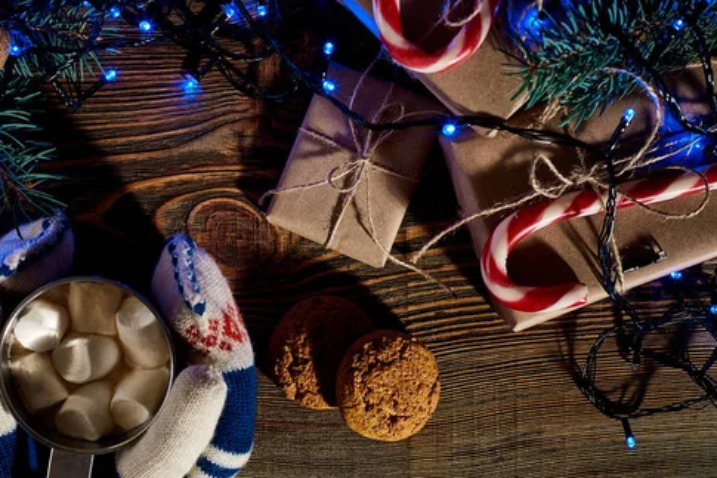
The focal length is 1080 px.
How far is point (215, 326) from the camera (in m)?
0.619
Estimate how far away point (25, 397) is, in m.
0.600
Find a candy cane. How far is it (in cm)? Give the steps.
Position in the image: (457, 43)
Edges: (377, 25), (495, 12)
Apparent span = √((495 - 377)² + (25 - 12)²) = 119 px
Real span ≈ 6.2 cm
Distance from the camera = focal length · real span / apparent span = 1080 · 6.2 / 119 = 56.3 cm
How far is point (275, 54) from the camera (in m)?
0.651
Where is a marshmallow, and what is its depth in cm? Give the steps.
Position in the image: (141, 335)
Edges: (124, 299), (155, 367)
Apparent span = √((155 - 124)² + (367 - 299)²) = 75 px
Real span ≈ 4.1 cm
Distance from the camera = focal length · real span / apparent span = 1080 · 4.1 / 75 = 59.0 cm
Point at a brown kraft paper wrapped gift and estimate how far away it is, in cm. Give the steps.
Position in the image: (352, 176)
Edges: (323, 244), (388, 83)
Apparent span = √((388 - 323)² + (244 - 83)²) = 174 px
Real span ≈ 10.2 cm
Distance from the camera = focal length · real span / apparent span = 1080 · 10.2 / 174 = 63.3 cm
